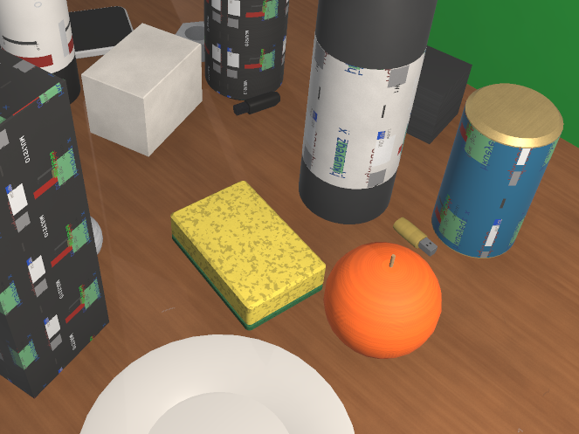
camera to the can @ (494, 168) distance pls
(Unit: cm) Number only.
51.5
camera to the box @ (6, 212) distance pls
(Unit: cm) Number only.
37.6
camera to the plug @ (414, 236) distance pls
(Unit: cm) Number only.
58.4
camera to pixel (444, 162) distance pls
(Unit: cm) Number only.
65.7
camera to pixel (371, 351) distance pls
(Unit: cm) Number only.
48.7
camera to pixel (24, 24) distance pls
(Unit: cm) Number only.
60.0
